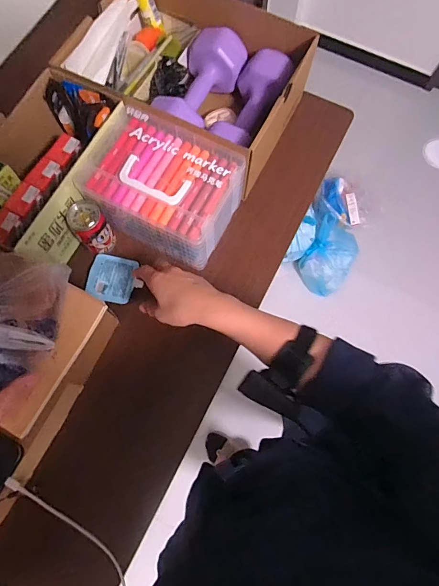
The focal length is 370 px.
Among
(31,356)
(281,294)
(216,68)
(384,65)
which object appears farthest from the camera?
(384,65)

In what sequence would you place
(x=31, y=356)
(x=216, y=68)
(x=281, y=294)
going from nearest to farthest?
(x=31, y=356) < (x=216, y=68) < (x=281, y=294)

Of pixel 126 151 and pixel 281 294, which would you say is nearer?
pixel 126 151

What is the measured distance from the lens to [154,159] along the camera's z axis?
55.4 cm

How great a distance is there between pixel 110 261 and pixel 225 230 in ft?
0.657

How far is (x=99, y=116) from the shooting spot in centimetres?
56.1

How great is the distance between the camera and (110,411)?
582mm

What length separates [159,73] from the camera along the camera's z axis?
65.4 centimetres

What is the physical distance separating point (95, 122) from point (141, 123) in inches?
2.71

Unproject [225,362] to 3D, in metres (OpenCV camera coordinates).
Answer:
(0.010, 0.108, 0.581)

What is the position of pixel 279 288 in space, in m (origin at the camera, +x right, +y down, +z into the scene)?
(0.276, -0.021, 1.694)

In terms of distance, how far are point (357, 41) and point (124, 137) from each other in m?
2.014

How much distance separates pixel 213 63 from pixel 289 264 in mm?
1067

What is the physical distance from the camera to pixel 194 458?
139.7cm

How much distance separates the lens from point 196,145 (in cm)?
56.4

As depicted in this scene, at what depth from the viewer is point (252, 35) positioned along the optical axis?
64.7 centimetres

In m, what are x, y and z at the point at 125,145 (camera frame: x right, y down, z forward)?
(-0.142, -0.221, 0.557)

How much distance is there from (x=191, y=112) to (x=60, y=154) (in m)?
0.218

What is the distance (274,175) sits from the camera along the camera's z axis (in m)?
0.678

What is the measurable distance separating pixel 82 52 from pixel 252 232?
16.09 inches

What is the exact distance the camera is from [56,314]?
0.482 metres

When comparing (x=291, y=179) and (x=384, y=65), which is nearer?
(x=291, y=179)

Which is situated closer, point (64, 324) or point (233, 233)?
point (64, 324)
